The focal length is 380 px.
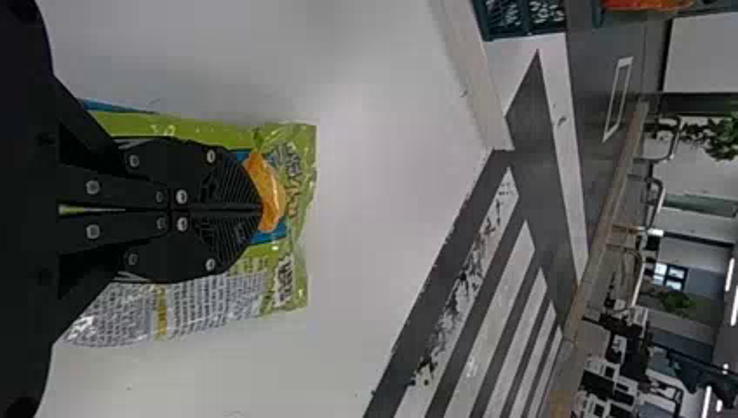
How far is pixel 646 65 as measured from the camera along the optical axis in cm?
702.2

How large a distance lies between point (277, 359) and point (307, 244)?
0.397 feet

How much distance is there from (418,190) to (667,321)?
15.162 m

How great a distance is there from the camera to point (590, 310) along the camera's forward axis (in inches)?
234.66

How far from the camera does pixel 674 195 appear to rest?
36.078 ft

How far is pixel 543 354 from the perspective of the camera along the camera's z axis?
4.870 meters

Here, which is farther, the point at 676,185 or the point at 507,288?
the point at 676,185

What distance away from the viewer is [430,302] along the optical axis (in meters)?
2.218

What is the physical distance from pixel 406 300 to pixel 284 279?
26.3cm

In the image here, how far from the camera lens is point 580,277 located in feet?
19.134

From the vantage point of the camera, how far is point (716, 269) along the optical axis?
37.865 ft

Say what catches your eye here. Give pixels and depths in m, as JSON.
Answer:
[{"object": "crate", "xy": [493, 21], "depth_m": 0.561}, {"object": "pale strip", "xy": [469, 74], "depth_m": 0.547}, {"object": "green snack bag", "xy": [296, 157], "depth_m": 0.315}, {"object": "white counter", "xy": [375, 216], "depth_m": 0.464}]

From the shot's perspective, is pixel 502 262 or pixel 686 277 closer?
pixel 502 262

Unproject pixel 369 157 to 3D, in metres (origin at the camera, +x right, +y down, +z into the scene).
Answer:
(-0.006, -0.057, 0.437)

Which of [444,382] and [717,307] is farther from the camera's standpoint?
[717,307]

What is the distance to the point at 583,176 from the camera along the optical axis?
4726 millimetres

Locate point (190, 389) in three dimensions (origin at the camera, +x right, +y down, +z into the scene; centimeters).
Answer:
(-15.5, 15.3, 31.6)

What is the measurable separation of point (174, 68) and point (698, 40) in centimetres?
1046.5
